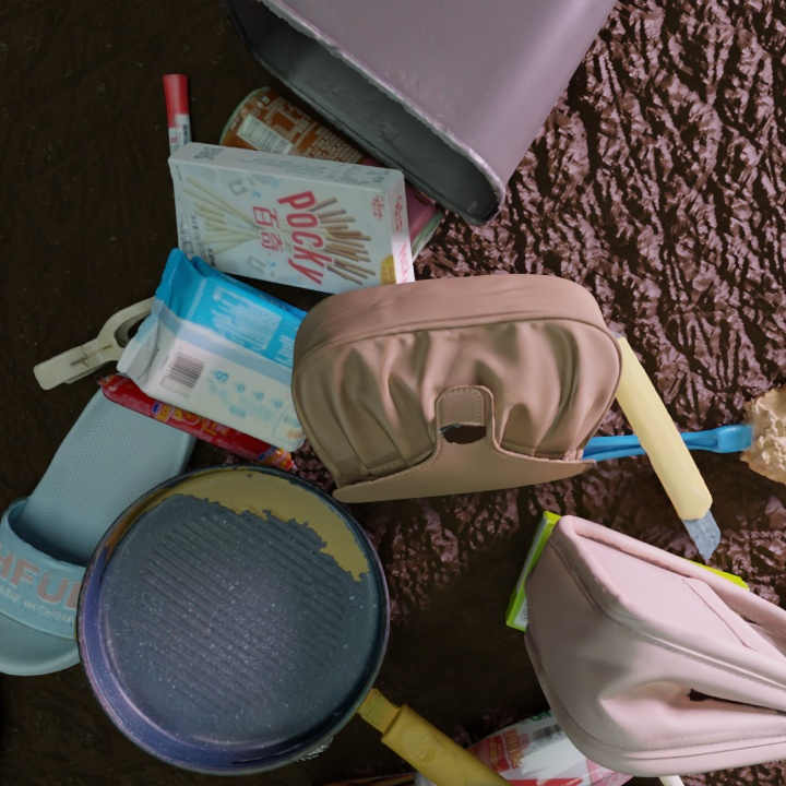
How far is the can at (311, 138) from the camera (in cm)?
66.8
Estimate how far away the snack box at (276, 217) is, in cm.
64.5
